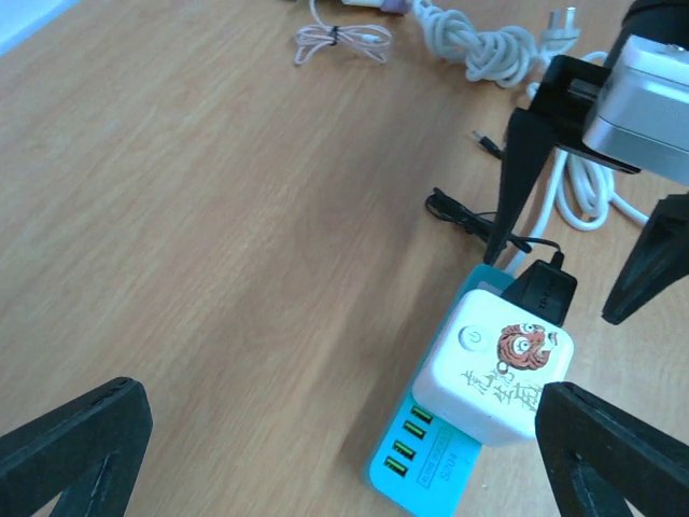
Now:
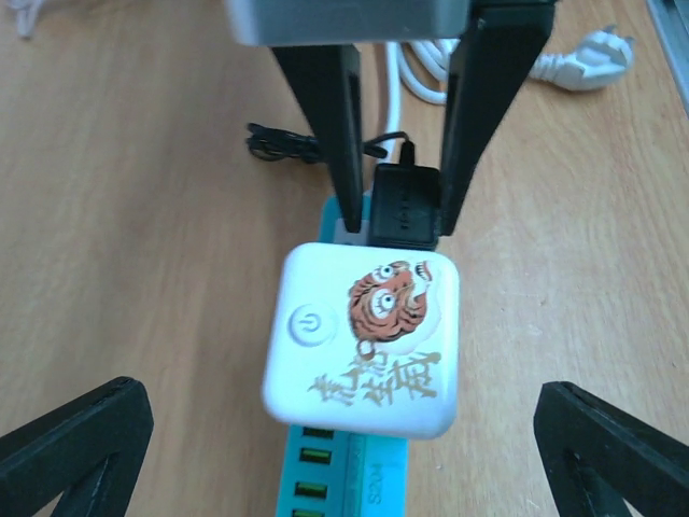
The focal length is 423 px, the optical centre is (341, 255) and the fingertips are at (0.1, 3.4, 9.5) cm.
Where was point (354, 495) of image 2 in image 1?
[432, 467]
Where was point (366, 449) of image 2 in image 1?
[450, 442]
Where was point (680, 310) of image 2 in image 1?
out of view
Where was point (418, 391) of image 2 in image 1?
[527, 405]
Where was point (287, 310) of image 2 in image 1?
[461, 324]
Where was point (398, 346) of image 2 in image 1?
[523, 374]
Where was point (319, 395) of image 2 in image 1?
[465, 380]
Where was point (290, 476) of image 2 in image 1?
[393, 434]
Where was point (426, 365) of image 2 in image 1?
[537, 393]
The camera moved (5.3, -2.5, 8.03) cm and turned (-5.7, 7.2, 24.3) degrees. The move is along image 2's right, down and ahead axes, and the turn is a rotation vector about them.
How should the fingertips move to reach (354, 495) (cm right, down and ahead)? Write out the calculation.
Match in image 1: (432, 467)
Lens distortion: small
Corrected for the turn = (432, 467) rotated by (5.7, -7.2, -24.3) degrees = (442, 372)
Disparity in y = 372 - 495 = -123 px
Pixels from centre = 372 - 255 = 117 px
Depth = (focal length * move down - pixels from centre * move ahead) / disparity = (423 * (-2.5) - 117 * 8.03) / (-123) = (-1057.5 - 939.51) / (-123) = -1997.01 / (-123) = 16.2 cm
Right of the camera ~ 0.5 cm
Down from the camera ~ 9.3 cm
From the fingertips = (right, down, depth) - fingertips = (0.5, 9.3, 16.2) - (0.1, 3.4, 9.5) = (0.4, 5.9, 6.7) cm
Is that point where the fingertips would close? no
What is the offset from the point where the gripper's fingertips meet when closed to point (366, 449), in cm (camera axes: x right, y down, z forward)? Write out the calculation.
Match in image 1: (450, 442)
Lens distortion: small
Corrected for the turn = (450, 442) rotated by (5.7, -7.2, -24.3) degrees = (448, 344)
Disparity in y = 344 - 449 = -105 px
Pixels from centre = 344 - 255 = 89 px
Depth = (focal length * move down - pixels from centre * move ahead) / disparity = (423 * (-2.5) - 89 * 8.03) / (-105) = (-1057.5 - 714.67) / (-105) = -1772.17 / (-105) = 16.9 cm
Right of the camera = (x - centre x) * depth / focal length = (366 - 341) * 16.9 / 423 = 1.0 cm
Down from the camera = (y - centre y) * depth / focal length = (449 - 255) * 16.9 / 423 = 7.8 cm
From the fingertips = (right, down, depth) - fingertips = (1.0, 7.8, 16.9) - (0.1, 3.4, 9.5) = (0.9, 4.4, 7.4) cm
Is that point where the fingertips would close? no
